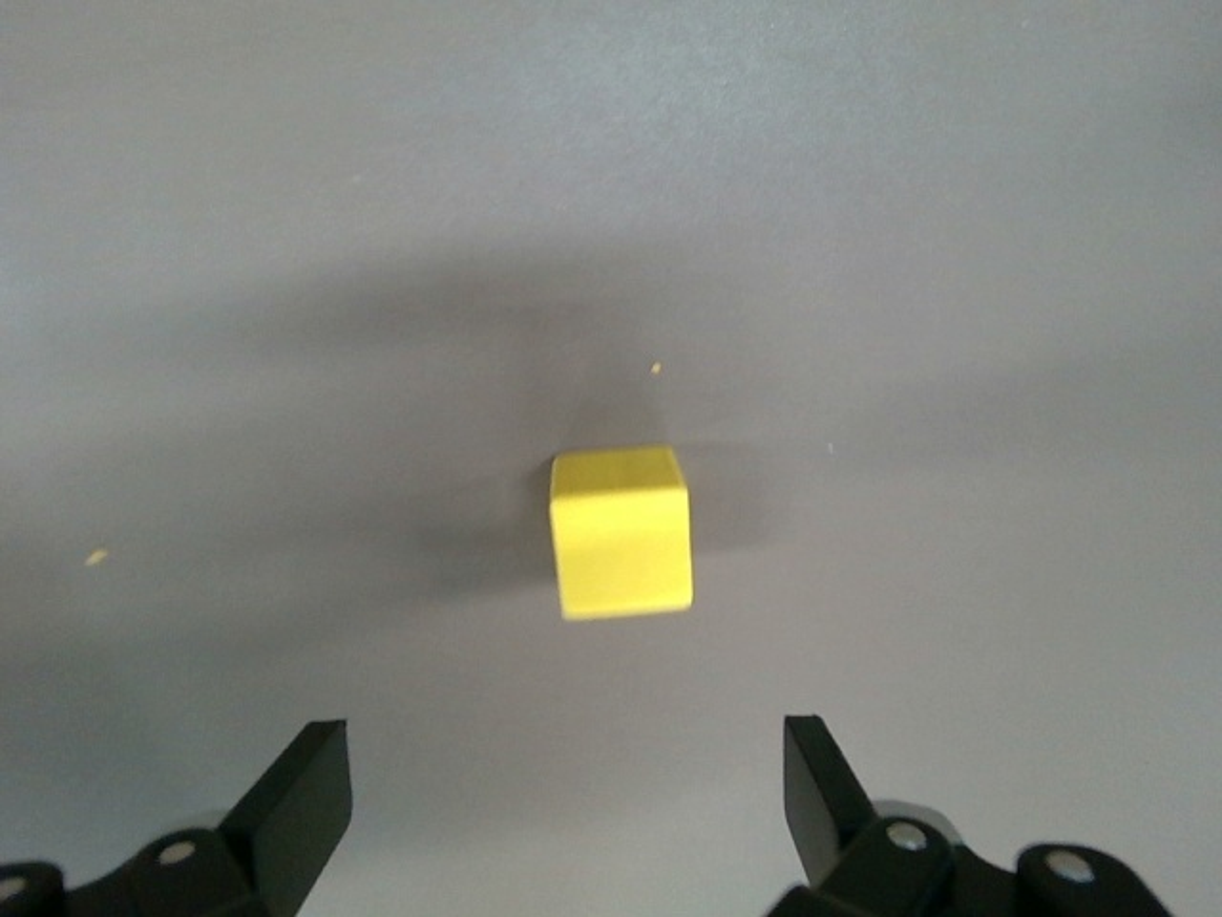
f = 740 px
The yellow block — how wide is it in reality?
About 4.9 cm.
